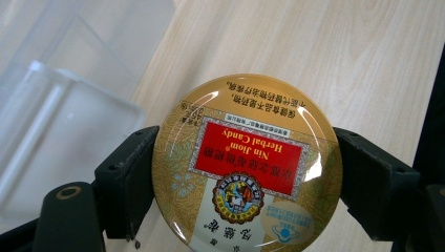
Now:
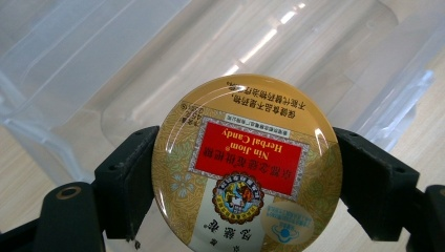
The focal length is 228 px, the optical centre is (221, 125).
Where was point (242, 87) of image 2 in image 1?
moved
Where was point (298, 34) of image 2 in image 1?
[61, 44]
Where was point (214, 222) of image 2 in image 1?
moved
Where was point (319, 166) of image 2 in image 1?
moved
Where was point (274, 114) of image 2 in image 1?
moved
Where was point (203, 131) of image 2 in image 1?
moved
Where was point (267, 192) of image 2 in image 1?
moved
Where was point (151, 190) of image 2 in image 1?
on the gripper
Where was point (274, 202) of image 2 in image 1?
moved
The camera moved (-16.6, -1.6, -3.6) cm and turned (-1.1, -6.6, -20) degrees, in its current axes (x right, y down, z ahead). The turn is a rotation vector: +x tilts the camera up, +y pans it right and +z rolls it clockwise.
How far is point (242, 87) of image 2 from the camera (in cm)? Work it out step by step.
In image 1: it moved, so can't triangulate
Depth ≈ 8.0 cm
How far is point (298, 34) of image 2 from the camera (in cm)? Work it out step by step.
In image 1: (61, 44)
Lens distortion: small
Without the rotation = (61, 44) rotated by (1.1, 6.6, 20) degrees = (131, 1)
Shift in x = 131 − 298 = -167 px
Pixels from centre = 131 − 221 = -90 px
Depth = (focal length × move right − pixels from centre × move ahead) ÷ shift = (228 × (-16.6) − (-90) × (-3.6)) ÷ (-167) = (-3784.8 − 324) ÷ (-167) = -4108.8 ÷ (-167) = 24.6 cm
